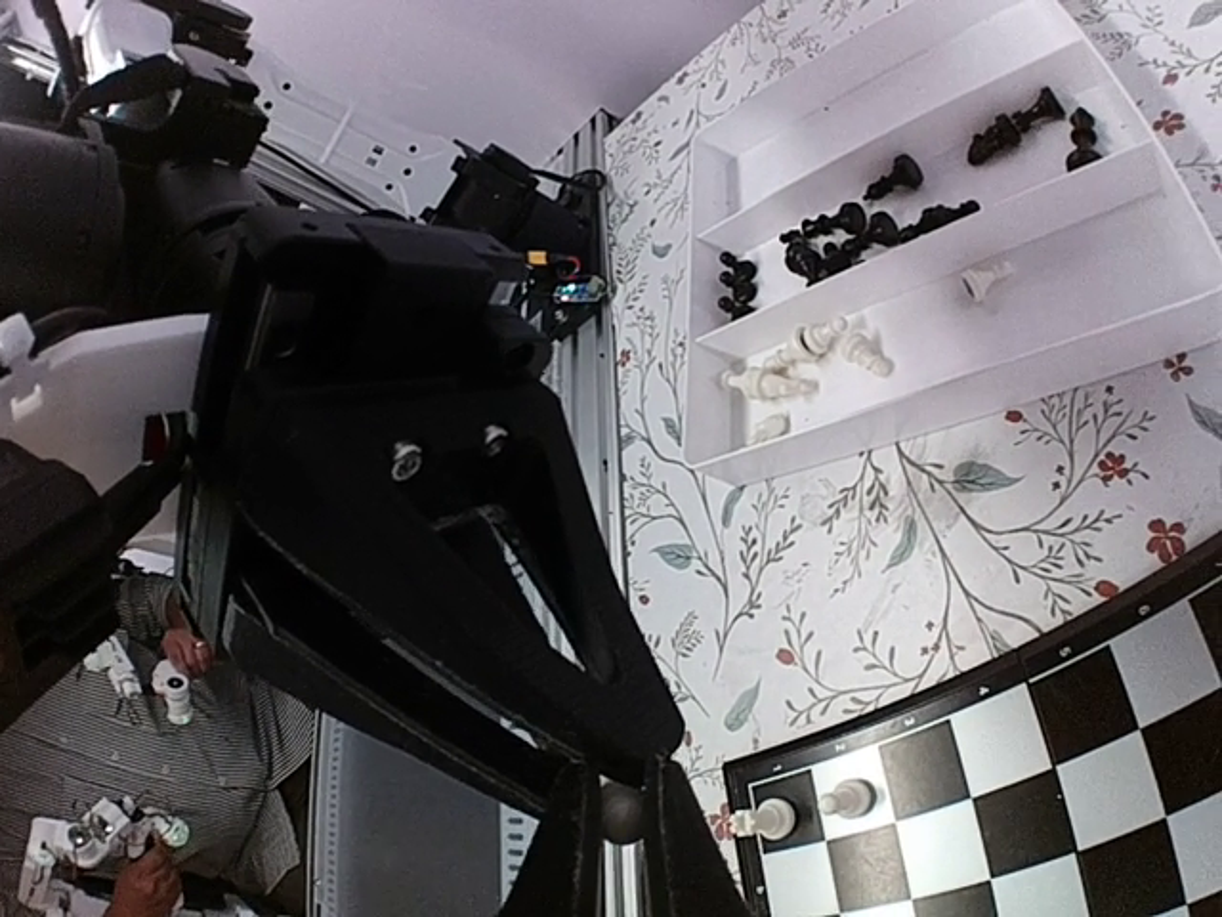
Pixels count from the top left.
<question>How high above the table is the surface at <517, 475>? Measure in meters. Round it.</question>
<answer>0.20 m</answer>
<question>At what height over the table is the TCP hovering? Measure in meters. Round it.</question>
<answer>0.18 m</answer>
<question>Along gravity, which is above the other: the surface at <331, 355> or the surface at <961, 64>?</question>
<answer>the surface at <331, 355></answer>
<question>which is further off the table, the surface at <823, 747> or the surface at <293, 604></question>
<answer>the surface at <293, 604></answer>
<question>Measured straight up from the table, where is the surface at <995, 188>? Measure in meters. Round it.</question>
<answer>0.00 m</answer>
